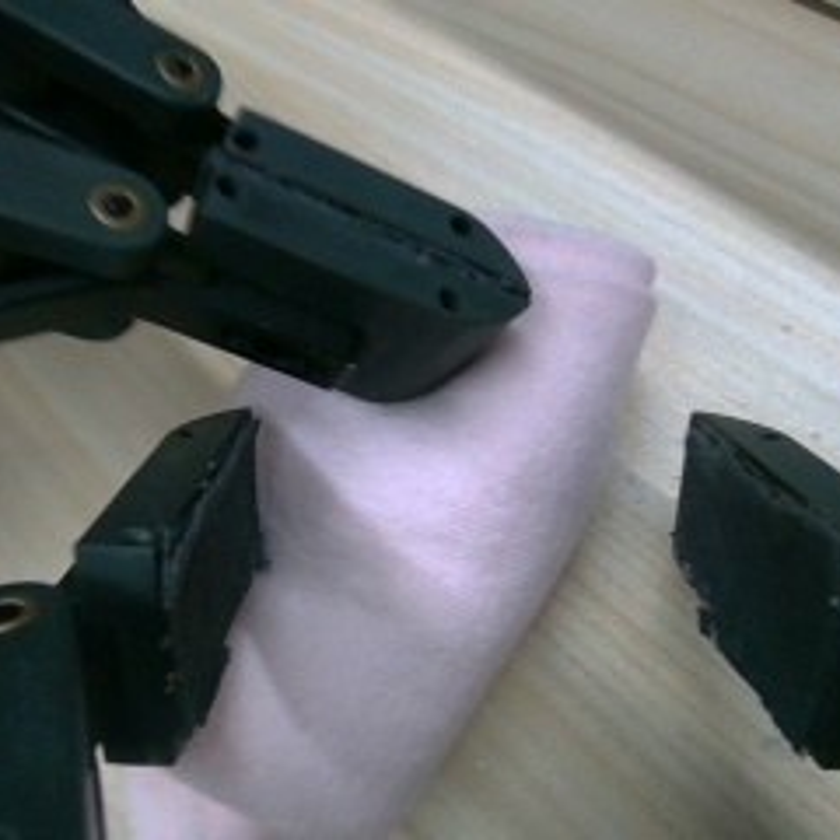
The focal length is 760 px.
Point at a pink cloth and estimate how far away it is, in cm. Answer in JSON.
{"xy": [425, 495], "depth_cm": 8.9}
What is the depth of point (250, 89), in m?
0.165
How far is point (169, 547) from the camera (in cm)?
6.5
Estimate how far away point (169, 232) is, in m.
0.078
